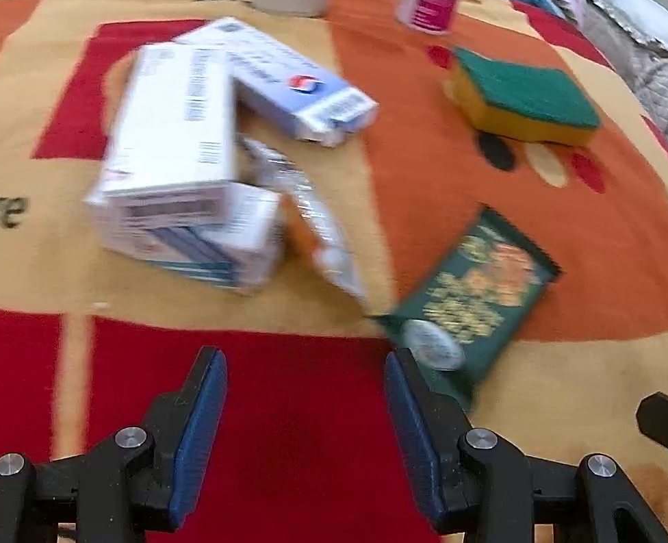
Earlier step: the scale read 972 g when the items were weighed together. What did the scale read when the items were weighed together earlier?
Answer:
972 g
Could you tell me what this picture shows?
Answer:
A two-fingered gripper is over a colourful patterned cloth with small boxes, shiny and dark green packets, and a green and yellow sponge on it.
As seen in the photo, which lies farther from the camera: pixel (x=156, y=348) or pixel (x=614, y=368)? Return JSON.
Answer:
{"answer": "pixel (x=614, y=368)"}
Camera-to-white boxes at (x=174, y=154) range (centimeters)? Return JSON.
Answer:
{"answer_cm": 13.0}
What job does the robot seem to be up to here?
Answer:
Possibly picking up small household items
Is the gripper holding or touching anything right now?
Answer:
No, its open fingers don't appear to be holding anything.
